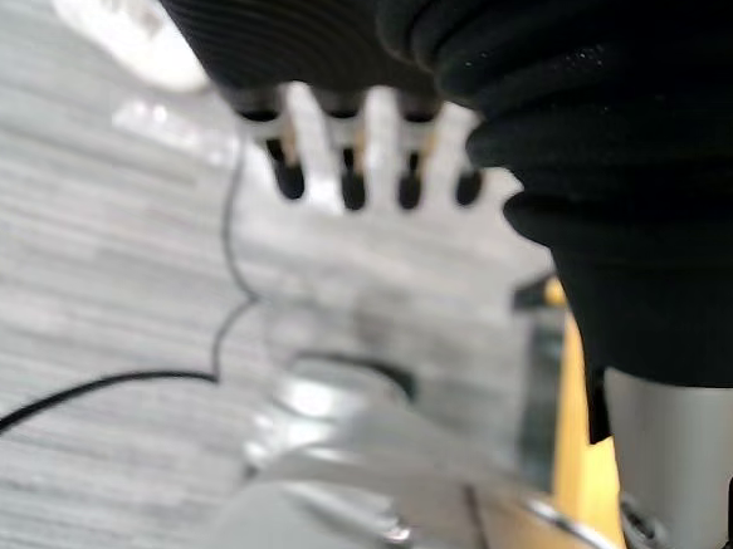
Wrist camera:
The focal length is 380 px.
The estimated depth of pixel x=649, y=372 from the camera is 6.4 centimetres.
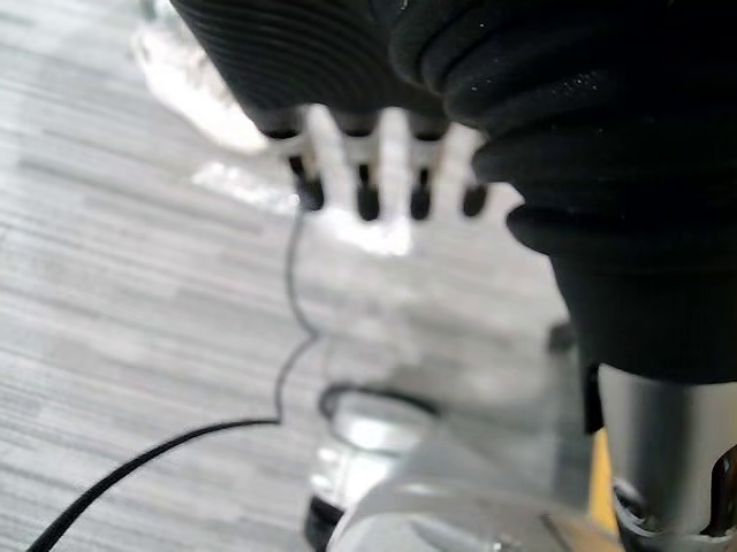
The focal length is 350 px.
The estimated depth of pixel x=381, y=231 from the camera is 62.1 centimetres.
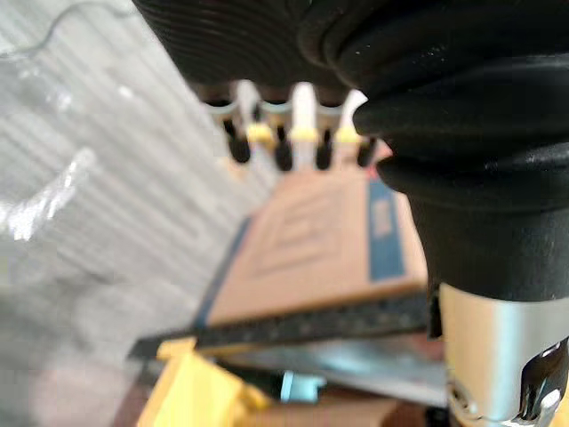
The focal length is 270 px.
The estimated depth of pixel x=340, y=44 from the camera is 6.2 centimetres.
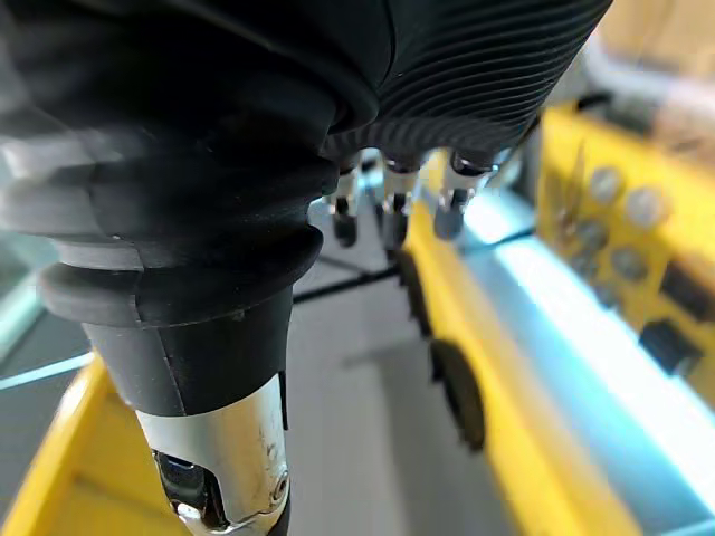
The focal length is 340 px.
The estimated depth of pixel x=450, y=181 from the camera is 15.2 centimetres.
